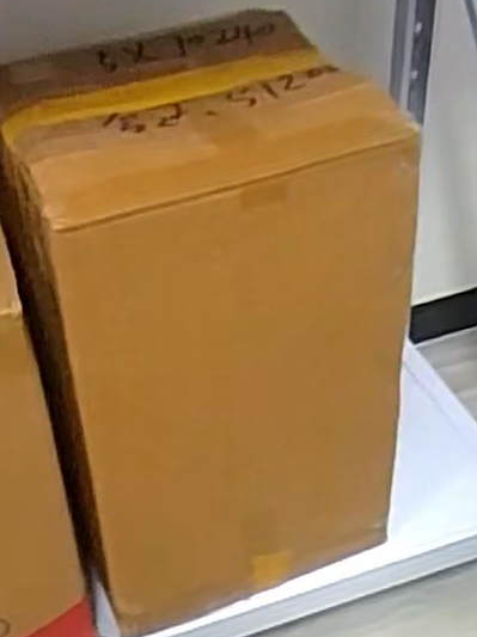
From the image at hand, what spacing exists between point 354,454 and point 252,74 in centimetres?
40.0

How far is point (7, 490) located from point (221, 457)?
217 mm

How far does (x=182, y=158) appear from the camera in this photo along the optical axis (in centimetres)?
75.1

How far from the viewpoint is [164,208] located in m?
0.72

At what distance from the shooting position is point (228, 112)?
0.80 metres

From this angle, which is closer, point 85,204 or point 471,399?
point 85,204

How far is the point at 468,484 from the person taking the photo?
3.835 ft

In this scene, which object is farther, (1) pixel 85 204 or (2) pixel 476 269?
(2) pixel 476 269

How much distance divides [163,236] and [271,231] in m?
0.09

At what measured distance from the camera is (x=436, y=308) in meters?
1.61

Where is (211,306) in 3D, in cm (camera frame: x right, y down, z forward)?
(-2.4, -1.0, 81.6)

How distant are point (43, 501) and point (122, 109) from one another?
0.35 metres

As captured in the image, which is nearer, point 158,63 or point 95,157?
point 95,157

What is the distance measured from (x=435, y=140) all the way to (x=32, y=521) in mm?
834

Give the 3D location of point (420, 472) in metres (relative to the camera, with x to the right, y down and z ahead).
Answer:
(0.217, 0.184, 1.155)

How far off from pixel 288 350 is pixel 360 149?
0.21 metres

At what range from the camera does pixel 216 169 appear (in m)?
0.75

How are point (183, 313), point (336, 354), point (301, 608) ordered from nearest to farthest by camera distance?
point (183, 313), point (336, 354), point (301, 608)

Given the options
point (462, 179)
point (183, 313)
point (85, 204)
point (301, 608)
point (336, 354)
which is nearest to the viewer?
point (85, 204)

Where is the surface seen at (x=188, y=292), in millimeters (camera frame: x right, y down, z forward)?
(-42, -22, 797)

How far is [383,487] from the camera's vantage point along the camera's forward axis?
1033 mm

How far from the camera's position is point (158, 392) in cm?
87.4

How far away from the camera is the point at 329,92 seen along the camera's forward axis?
0.80 metres
